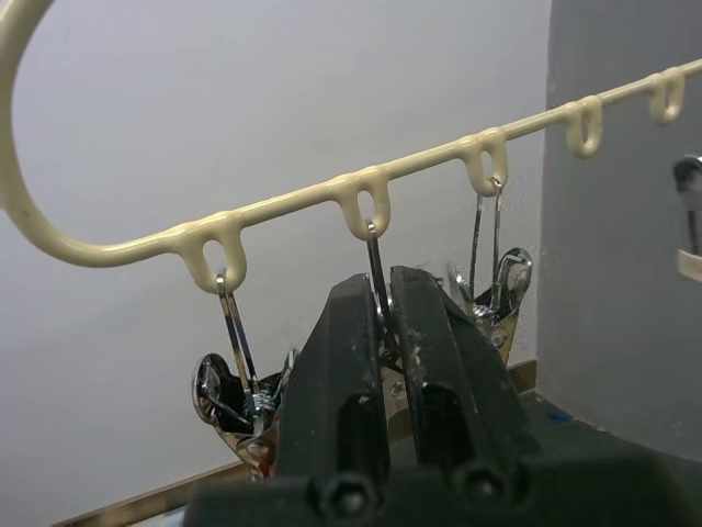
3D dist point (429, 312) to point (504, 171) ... 7 centimetres
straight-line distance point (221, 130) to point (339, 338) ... 62 centimetres
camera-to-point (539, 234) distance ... 83 centimetres
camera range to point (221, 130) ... 63 centimetres
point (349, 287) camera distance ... 10 centimetres
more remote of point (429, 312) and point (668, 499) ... point (429, 312)
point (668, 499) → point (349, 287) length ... 7 centimetres
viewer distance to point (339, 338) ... 8 centimetres
